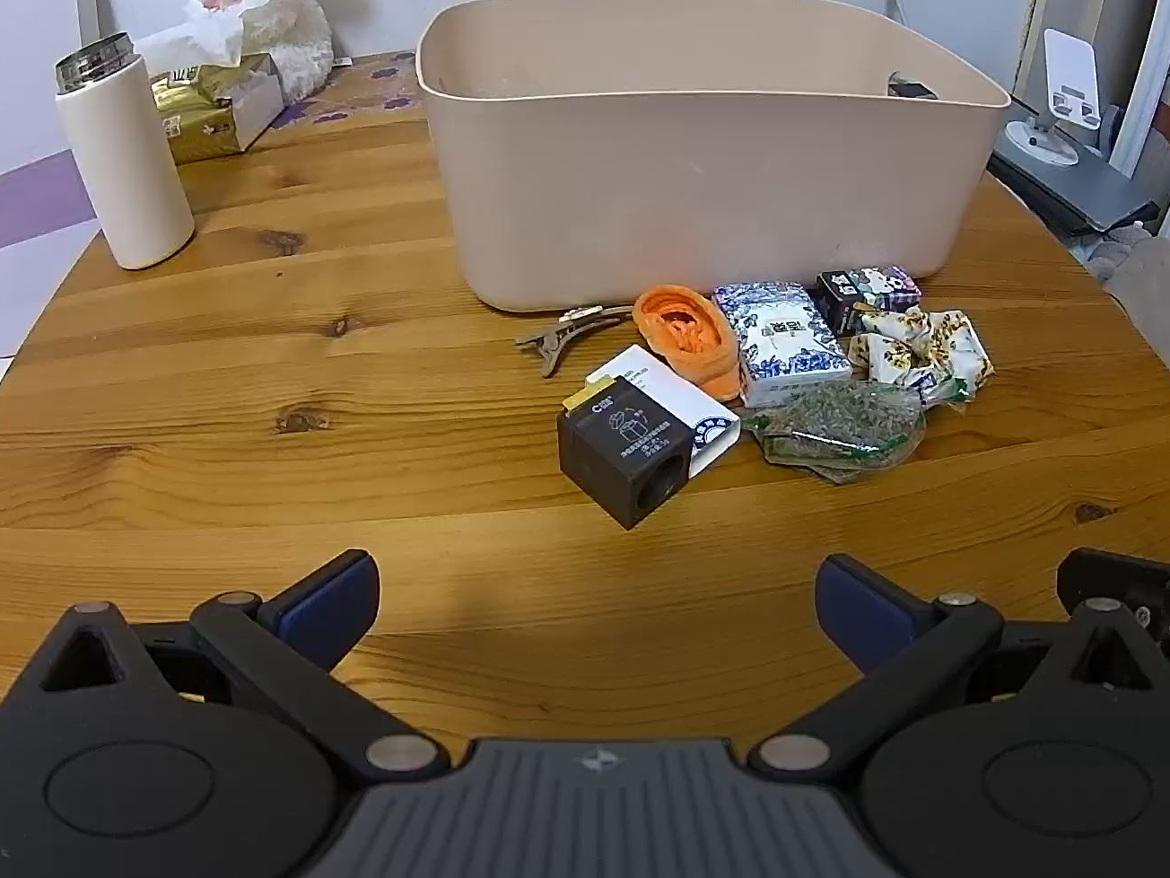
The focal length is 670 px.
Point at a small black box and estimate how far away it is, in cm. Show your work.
Location: (625, 449)
Edge pixels: (577, 404), (674, 493)
Apparent size = sqrt((674 - 577)**2 + (493 - 404)**2) = 132 px
Real size ~ 4.9 cm
Depth = focal length * real size / apparent size = 670 * 4.9 / 132 = 24.9 cm
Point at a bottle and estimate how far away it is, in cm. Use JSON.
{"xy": [112, 125], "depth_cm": 29.9}
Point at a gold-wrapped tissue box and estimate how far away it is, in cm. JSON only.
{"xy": [212, 109], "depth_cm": 45.9}
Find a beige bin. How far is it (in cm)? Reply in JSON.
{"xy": [625, 141], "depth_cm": 25.0}
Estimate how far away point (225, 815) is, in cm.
4.5
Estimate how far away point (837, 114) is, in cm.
25.0
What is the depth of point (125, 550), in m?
0.23
